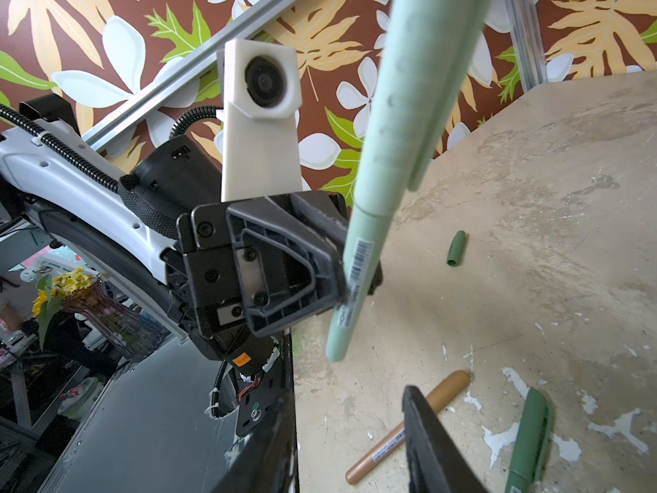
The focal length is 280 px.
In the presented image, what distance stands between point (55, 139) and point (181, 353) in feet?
1.639

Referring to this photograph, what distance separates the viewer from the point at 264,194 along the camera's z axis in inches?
6.82

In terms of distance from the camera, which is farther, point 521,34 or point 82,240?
point 521,34

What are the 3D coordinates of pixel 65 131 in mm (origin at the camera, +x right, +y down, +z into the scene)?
(-256, -106, 287)

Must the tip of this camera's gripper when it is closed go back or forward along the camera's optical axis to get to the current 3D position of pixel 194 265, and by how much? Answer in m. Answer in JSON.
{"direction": "forward", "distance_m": 0.052}

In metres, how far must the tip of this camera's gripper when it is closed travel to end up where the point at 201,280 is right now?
0.095

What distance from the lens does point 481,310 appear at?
11.44 inches

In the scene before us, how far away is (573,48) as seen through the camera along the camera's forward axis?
0.536m

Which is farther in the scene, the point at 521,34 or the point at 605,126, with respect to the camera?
the point at 521,34

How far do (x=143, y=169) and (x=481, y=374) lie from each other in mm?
316

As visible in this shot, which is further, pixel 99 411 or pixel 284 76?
pixel 99 411

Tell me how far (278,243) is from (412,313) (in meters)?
0.272

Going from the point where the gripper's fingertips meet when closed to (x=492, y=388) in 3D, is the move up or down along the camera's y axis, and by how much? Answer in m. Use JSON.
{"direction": "down", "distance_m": 0.065}

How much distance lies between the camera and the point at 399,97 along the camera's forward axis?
0.180ft

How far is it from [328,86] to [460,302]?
0.490 meters

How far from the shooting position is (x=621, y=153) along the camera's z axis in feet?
1.077

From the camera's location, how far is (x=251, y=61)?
0.451 feet

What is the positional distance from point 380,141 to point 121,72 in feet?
2.160

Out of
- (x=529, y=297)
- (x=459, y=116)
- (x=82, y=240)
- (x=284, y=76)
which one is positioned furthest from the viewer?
(x=459, y=116)

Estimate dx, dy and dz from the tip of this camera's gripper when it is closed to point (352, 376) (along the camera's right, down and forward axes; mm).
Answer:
(25, 95, 236)

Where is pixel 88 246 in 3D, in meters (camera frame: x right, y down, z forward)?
(-0.277, -0.001, 0.339)

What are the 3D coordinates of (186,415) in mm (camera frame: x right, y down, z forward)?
(-228, 257, 466)

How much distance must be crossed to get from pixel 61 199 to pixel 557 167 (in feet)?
1.968

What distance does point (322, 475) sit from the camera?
0.886ft

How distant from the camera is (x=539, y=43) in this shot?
589mm

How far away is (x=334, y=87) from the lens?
58.8 cm

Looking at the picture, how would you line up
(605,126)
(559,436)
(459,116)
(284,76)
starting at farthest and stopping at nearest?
(459,116), (605,126), (559,436), (284,76)
